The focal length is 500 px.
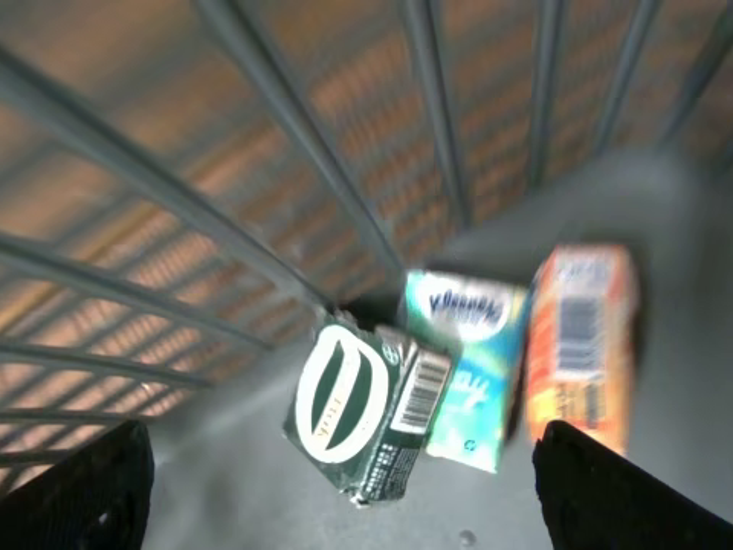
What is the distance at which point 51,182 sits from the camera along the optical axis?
99 millimetres

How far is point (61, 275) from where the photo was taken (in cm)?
12.3

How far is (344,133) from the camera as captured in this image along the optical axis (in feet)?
0.43

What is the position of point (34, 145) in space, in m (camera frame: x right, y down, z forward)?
(-0.063, -0.025, 0.090)

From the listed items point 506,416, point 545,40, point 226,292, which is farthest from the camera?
point 506,416

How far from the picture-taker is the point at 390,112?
5.27 inches

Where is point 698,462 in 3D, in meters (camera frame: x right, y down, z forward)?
(0.130, 0.074, 0.200)

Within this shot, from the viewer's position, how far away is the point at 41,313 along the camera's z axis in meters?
0.13

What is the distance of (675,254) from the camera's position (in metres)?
0.22

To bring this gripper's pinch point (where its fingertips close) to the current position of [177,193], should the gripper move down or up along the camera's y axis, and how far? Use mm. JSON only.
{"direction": "up", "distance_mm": 54}

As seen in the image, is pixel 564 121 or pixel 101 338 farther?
pixel 564 121

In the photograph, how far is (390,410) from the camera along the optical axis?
17.4cm

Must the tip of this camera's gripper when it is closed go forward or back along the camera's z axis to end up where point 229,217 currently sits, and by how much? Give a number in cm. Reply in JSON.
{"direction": "forward", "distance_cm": 4.2}

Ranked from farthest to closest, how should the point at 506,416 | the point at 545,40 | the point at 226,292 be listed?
the point at 506,416
the point at 226,292
the point at 545,40

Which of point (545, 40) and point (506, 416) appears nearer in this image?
point (545, 40)

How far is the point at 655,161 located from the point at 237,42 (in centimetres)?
20.1

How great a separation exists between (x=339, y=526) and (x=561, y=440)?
0.539 feet

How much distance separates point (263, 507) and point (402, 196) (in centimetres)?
16.3

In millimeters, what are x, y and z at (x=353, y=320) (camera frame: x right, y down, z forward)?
(-5, 18, 199)

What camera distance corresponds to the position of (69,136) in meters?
0.09

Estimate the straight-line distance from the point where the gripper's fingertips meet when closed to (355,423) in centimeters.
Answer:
9.1

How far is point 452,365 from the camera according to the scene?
0.649ft

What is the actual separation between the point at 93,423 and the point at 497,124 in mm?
202

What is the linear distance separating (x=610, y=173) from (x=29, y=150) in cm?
22.2

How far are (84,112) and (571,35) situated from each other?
0.13 meters

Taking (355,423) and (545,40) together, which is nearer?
(545,40)

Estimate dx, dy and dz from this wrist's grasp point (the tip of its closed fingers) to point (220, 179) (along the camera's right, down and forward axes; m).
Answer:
(-0.030, -0.058, 0.028)
